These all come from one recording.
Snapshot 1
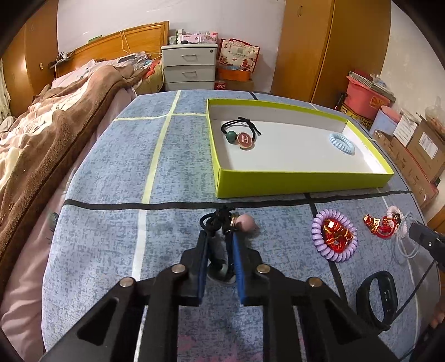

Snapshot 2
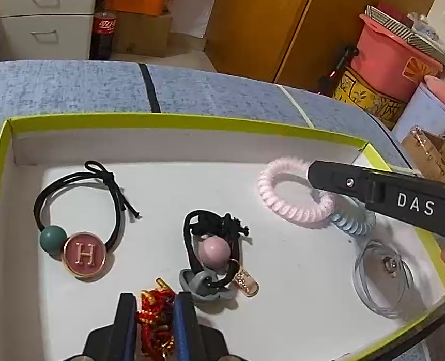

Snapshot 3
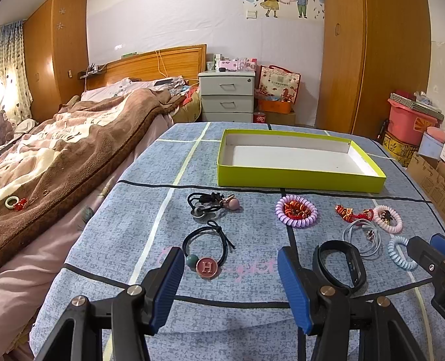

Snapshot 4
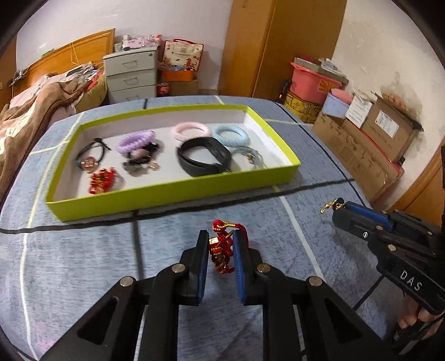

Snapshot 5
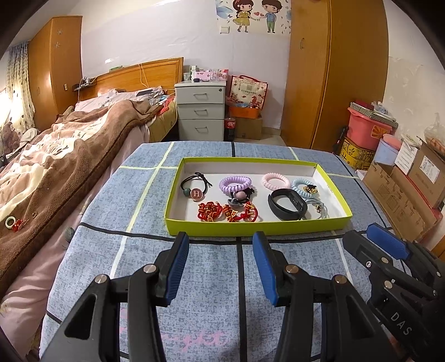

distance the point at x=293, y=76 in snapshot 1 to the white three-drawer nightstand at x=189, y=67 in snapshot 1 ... 77.7 cm
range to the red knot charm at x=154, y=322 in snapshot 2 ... 10.7 cm
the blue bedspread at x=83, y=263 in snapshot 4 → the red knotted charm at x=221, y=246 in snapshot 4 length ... 12.2 cm
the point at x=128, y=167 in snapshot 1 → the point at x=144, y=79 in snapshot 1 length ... 97.6 cm
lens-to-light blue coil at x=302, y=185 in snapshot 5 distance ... 30.3 cm
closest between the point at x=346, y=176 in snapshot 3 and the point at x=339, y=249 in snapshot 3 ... The point at x=339, y=249 in snapshot 3
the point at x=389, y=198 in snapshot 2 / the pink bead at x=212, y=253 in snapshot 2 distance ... 8.3 cm
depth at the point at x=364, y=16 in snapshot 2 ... 88.1 cm
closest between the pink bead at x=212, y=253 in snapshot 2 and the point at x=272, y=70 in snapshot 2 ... The pink bead at x=212, y=253 in snapshot 2
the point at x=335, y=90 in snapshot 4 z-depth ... 69.0 cm
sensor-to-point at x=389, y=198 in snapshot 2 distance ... 12.2 cm
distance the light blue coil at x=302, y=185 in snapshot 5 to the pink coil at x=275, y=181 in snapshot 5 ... 5.3 cm
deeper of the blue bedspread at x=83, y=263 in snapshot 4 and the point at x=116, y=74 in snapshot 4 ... The point at x=116, y=74 in snapshot 4
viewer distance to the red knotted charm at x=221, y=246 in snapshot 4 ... 11.5 cm
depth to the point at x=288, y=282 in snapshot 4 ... 6.6 cm
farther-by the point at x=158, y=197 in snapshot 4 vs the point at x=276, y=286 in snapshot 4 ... 7.8 cm
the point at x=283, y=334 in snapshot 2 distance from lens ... 14.0 cm
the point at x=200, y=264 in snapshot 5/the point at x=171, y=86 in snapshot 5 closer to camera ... The point at x=200, y=264 in snapshot 5
